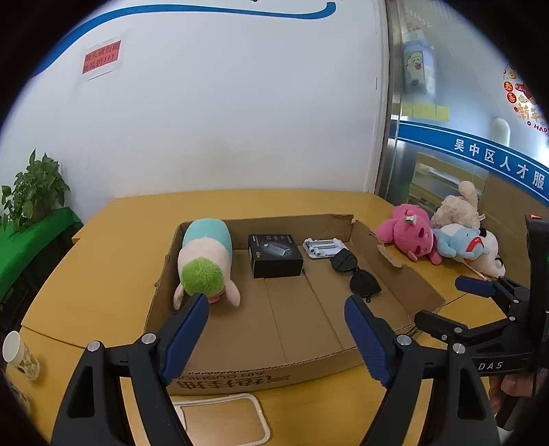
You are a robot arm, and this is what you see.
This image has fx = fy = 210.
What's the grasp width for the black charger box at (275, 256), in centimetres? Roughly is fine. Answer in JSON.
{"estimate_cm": 10}

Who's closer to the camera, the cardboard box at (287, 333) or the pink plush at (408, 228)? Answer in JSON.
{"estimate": "cardboard box"}

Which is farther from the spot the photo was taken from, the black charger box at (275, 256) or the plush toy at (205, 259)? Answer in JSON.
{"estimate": "black charger box"}

